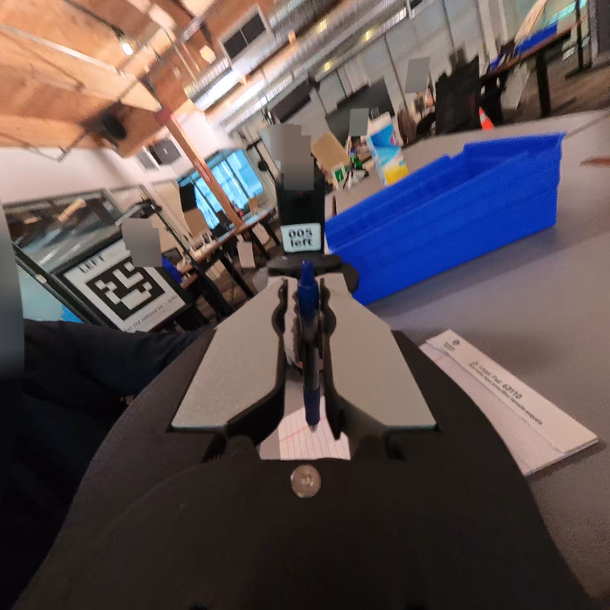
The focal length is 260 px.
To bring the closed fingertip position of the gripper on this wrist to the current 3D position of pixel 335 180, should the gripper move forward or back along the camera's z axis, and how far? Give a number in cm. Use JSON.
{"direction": "forward", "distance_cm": 172.2}

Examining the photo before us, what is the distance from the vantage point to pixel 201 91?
377.9cm

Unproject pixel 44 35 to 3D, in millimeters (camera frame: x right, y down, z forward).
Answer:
(-2727, -2823, 2677)

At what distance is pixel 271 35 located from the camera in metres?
3.402

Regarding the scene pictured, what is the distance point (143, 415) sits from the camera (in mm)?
65

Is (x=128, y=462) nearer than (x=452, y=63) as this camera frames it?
Yes

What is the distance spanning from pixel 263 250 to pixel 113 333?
4.144m

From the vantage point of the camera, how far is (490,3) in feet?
15.202

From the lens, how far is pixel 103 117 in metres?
4.005

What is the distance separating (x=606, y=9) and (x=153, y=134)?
5.475 meters

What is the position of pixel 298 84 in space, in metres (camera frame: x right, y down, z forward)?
(-0.035, -1.190, 1.383)

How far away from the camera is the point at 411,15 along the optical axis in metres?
4.895

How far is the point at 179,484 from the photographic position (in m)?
0.049

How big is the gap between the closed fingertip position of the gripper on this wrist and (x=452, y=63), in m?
4.452

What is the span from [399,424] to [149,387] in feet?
0.225

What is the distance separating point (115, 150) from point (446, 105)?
17.268ft

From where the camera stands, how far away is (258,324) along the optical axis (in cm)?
9.8

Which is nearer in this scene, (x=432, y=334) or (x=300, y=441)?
(x=300, y=441)

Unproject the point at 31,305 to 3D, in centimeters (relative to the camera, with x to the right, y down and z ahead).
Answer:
(-326.6, 0.2, 305.8)

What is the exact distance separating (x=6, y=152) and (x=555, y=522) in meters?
5.259

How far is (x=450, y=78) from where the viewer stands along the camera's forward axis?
75.06 inches

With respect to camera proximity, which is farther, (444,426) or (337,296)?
(337,296)

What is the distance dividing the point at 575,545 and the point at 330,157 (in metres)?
1.934

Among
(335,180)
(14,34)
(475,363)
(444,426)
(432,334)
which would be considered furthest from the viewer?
(14,34)

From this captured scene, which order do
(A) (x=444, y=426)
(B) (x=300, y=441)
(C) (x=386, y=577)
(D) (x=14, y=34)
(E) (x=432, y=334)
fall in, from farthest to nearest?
1. (D) (x=14, y=34)
2. (E) (x=432, y=334)
3. (B) (x=300, y=441)
4. (A) (x=444, y=426)
5. (C) (x=386, y=577)

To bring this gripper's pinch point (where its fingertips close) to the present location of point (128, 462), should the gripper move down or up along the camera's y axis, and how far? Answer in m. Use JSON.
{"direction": "down", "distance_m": 0.049}

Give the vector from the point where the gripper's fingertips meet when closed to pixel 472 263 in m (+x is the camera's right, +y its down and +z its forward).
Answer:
(0.220, -0.040, 0.184)
